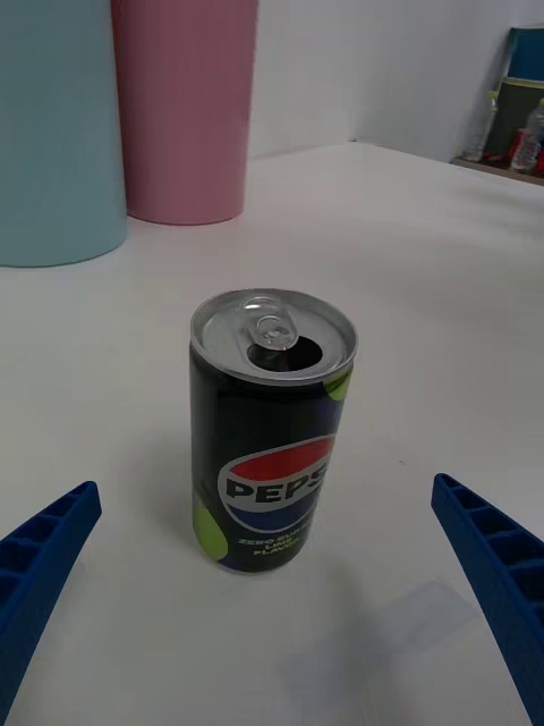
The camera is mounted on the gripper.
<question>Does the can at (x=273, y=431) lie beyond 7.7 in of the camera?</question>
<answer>No.</answer>
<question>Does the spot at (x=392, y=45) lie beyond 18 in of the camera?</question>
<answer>Yes.</answer>
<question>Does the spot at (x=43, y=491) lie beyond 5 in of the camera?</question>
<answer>Yes.</answer>
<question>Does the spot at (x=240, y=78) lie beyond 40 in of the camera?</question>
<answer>No.</answer>
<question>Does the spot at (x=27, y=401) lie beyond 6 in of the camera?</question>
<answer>Yes.</answer>
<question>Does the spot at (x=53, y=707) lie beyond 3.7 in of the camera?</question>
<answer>Yes.</answer>
